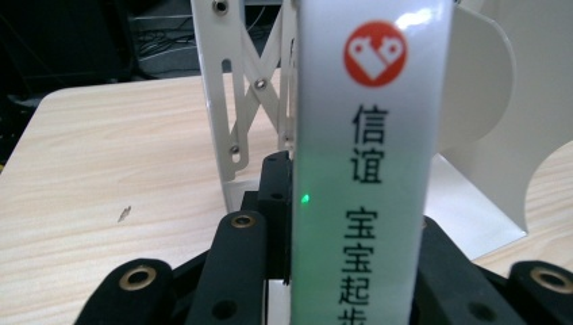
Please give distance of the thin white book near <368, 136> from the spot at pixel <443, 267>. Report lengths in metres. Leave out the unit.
0.04
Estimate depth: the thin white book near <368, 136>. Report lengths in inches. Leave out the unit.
2
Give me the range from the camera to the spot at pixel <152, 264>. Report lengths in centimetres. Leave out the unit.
6
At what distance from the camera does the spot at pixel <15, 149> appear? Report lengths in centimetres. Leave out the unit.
28
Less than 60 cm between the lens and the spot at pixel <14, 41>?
nope
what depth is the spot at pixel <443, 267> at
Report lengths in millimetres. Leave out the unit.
62
